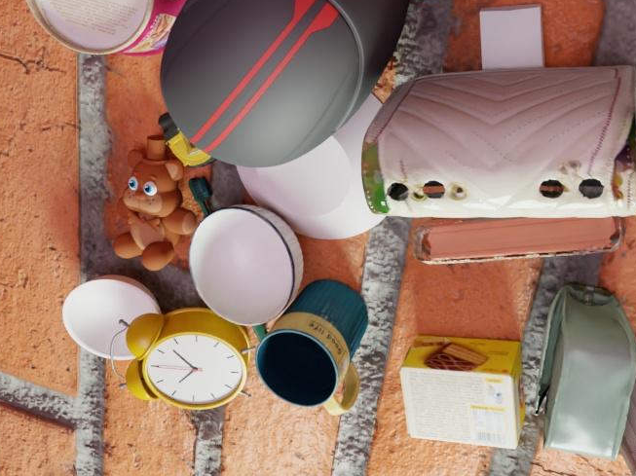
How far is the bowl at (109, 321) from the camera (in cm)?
97.7
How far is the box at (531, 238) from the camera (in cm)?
79.7
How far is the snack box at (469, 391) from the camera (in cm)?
85.3
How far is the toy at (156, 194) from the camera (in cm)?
90.2
